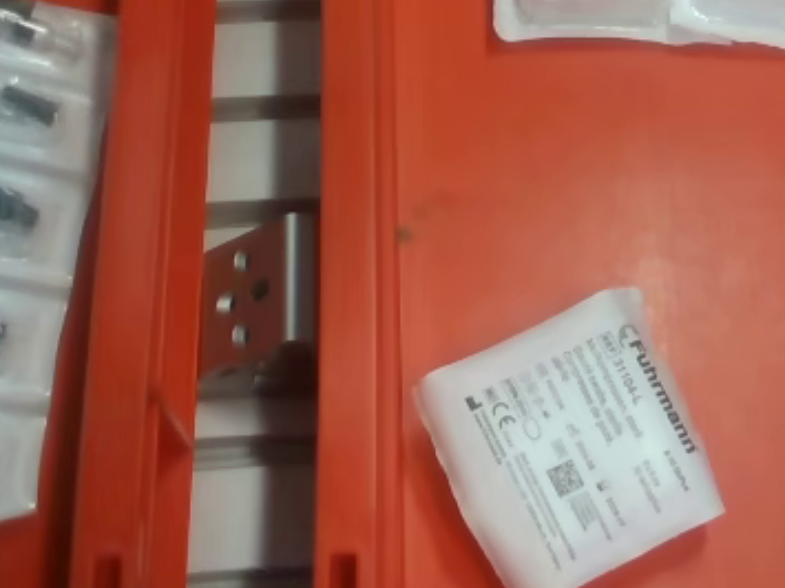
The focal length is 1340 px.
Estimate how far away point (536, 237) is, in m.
0.443
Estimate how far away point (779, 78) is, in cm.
47.1
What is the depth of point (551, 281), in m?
0.436
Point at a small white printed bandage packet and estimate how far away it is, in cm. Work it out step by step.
Pixel: (567, 443)
Edge pixels: (519, 336), (626, 559)
Size in the image = √((626 - 519)² + (559 - 336)²) = 247 px
True size ≈ 6.9 cm
Depth = focal length × true size / size in the image = 1340 × 6.9 / 247 = 37.4 cm
